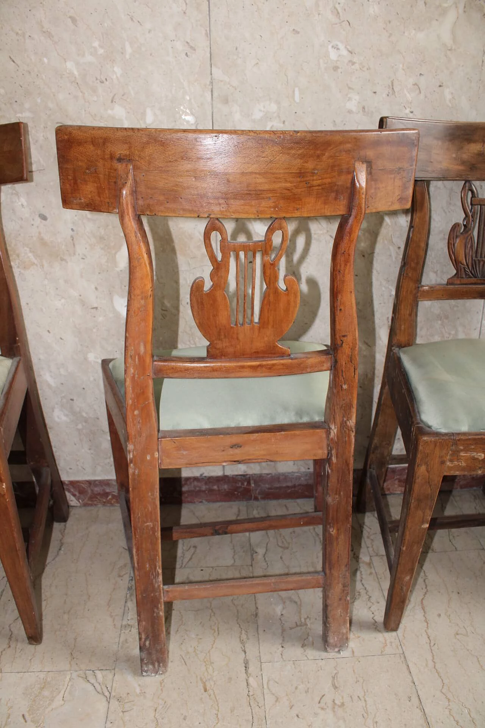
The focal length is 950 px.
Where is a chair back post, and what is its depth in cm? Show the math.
Location: (140, 413)
Edge pixels: (129, 162), (154, 671)
Apparent size = sqrt((154 - 129)^2 + (671 - 162)^2) = 510 px
Physical size ≈ 83.9 cm
Distance = focal length * physical size / apparent size = 950 * 83.9 / 510 = 156.3 cm
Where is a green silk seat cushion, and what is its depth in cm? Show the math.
Location: (236, 396)
Edge pixels: (123, 394), (326, 394)
Apparent size = 326 - 123 = 203 px
Physical size ≈ 35.8 cm
Distance = focal length * physical size / apparent size = 950 * 35.8 / 203 = 167.5 cm
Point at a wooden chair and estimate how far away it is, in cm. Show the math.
Location: (244, 345)
Edge pixels: (161, 668), (235, 135)
Apparent size = sqrt((235 - 161)^2 + (668 - 135)^2) = 538 px
Physical size ≈ 86.0 cm
Distance = focal length * physical size / apparent size = 950 * 86.0 / 538 = 151.9 cm
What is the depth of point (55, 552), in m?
2.103
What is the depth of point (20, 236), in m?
1.965
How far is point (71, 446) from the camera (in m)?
2.207
